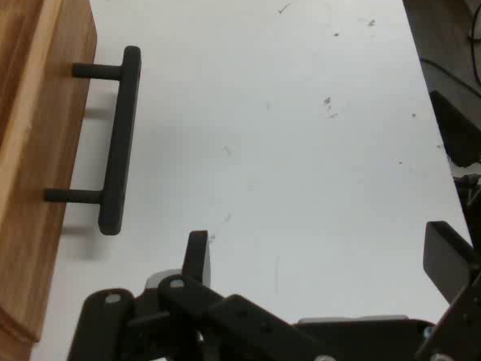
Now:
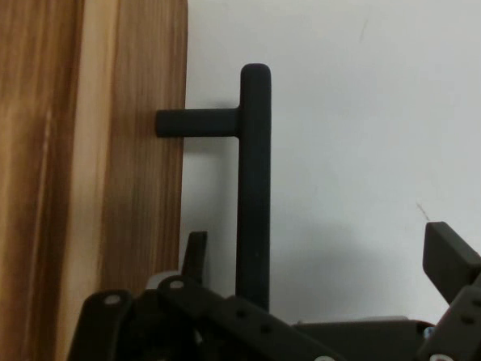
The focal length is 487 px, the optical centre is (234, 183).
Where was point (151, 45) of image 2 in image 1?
[76, 30]
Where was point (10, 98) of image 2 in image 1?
[8, 9]
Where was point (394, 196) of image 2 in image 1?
[209, 143]
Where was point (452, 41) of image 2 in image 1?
[244, 76]
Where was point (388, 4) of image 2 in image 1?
[212, 57]
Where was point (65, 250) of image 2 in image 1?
[24, 70]
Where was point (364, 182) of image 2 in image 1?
[192, 136]
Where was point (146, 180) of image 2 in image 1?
[64, 87]
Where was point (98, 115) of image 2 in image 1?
[50, 26]
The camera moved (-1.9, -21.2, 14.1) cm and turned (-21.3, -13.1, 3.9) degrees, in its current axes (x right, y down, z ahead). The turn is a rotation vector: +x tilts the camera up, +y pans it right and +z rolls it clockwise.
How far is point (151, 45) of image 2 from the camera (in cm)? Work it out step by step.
Same point in image 1: (76, 30)
Lens distortion: small
Without the rotation = (76, 30) rotated by (21.3, 13.1, -3.9) degrees = (156, -181)
Disparity in y = -181 - 45 = -226 px
Pixels from centre = -181 - 183 = -364 px
Depth = (focal length * move down - pixels from centre * move ahead) / disparity = (487 * (-21.2) - (-364) * 14.1) / (-226) = (-10324.4 - (-5132.4)) / (-226) = -5192 / (-226) = 23.0 cm
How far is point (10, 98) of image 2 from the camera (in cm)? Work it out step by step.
Same point in image 1: (8, 9)
Lens distortion: small
Without the rotation = (8, 9) rotated by (21.3, 13.1, -3.9) degrees = (80, -194)
Disparity in y = -194 - 98 = -292 px
Pixels from centre = -194 - 183 = -377 px
Depth = (focal length * move down - pixels from centre * move ahead) / disparity = (487 * (-21.2) - (-377) * 14.1) / (-292) = (-10324.4 - (-5315.7)) / (-292) = -5008.7 / (-292) = 17.2 cm
